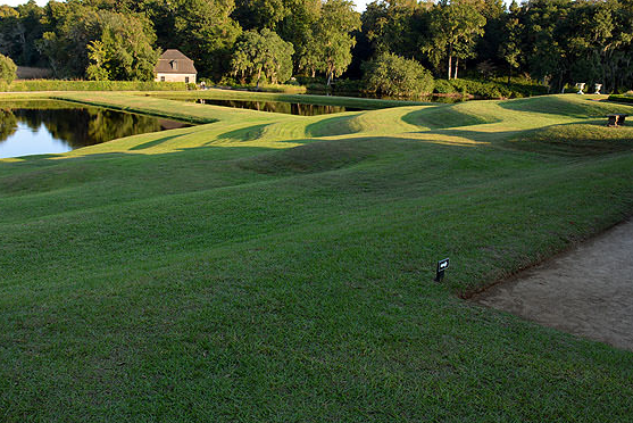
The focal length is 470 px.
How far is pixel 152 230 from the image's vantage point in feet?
29.7

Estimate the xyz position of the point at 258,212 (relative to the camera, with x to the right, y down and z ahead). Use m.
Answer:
(-1.28, 0.01, 10.33)

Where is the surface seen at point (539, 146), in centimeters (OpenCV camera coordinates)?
(832, -247, 1807)

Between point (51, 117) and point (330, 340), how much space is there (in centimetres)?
5134

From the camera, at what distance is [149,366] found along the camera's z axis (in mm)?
4316

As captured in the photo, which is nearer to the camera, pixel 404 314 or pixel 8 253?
pixel 404 314

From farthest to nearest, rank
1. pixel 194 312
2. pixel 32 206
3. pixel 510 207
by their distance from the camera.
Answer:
pixel 32 206 > pixel 510 207 > pixel 194 312

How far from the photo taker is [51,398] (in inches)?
152

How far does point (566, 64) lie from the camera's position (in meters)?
67.9

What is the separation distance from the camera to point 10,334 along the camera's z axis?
478cm

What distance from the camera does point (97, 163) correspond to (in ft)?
58.8

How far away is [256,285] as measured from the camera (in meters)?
5.95

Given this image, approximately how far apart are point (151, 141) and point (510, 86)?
64449 mm

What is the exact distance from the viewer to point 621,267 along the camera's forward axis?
7325mm

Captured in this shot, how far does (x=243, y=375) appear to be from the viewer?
4.26m

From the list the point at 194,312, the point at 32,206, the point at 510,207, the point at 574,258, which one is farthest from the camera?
the point at 32,206

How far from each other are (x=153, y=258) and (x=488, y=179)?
382 inches

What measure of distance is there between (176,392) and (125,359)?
745mm

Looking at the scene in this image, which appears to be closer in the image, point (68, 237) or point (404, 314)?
point (404, 314)

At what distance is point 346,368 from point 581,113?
102 feet

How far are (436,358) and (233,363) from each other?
1.93m

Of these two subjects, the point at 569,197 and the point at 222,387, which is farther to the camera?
the point at 569,197

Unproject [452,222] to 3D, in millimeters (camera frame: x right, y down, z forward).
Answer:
(2448, 187, 8680)
